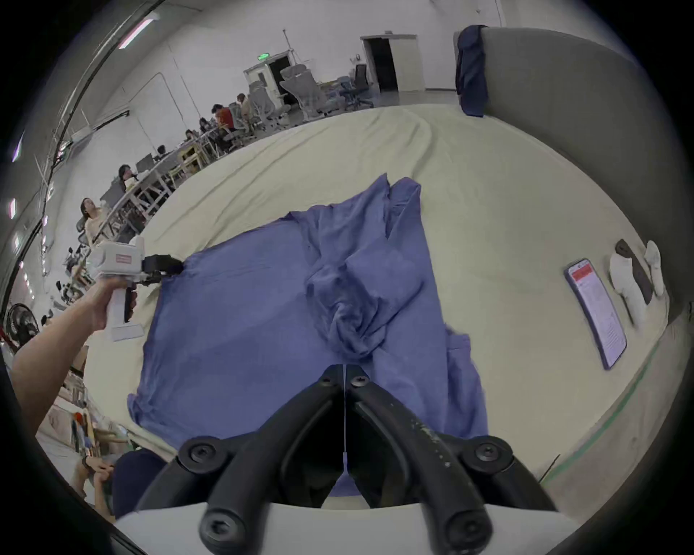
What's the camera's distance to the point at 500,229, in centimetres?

24.7 centimetres

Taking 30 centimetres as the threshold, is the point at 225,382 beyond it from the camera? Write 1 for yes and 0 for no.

0

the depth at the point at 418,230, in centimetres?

27.2 centimetres

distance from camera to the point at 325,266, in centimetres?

26.2 centimetres

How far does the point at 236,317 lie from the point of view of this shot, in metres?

0.262 metres

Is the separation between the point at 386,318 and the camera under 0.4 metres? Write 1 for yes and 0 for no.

1

